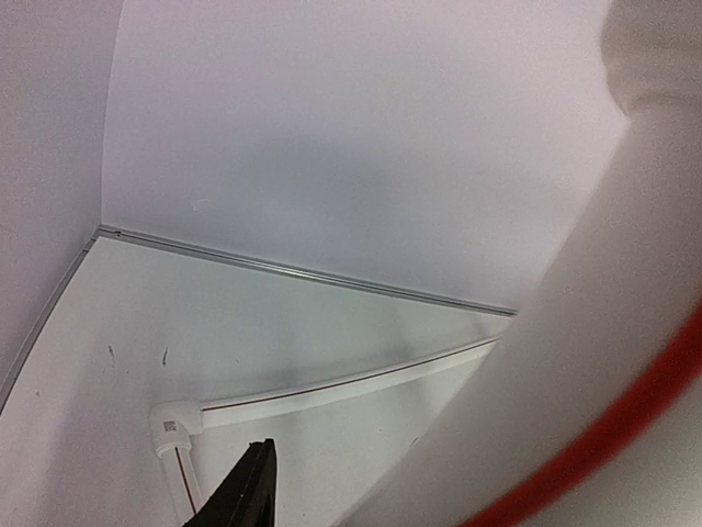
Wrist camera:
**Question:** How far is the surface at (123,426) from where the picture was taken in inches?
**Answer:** 11.6

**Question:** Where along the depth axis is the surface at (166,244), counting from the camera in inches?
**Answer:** 21.1

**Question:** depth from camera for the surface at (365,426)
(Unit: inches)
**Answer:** 15.5

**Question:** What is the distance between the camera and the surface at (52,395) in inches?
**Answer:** 11.1

